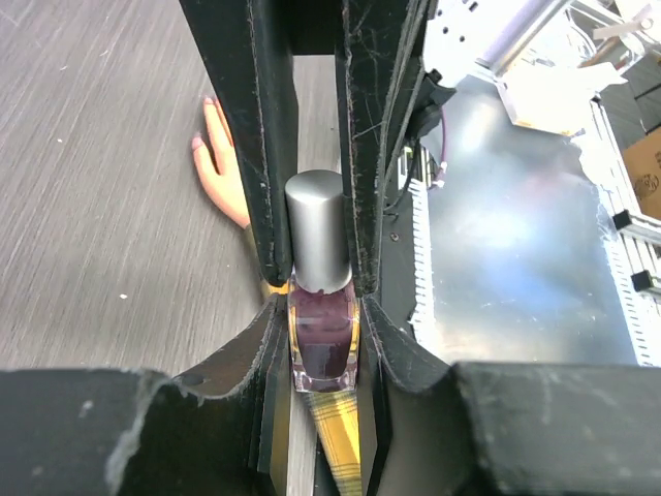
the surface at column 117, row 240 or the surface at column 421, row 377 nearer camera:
the surface at column 421, row 377
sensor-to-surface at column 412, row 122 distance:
43.2 cm
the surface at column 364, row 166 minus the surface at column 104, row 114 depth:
-33.2 cm
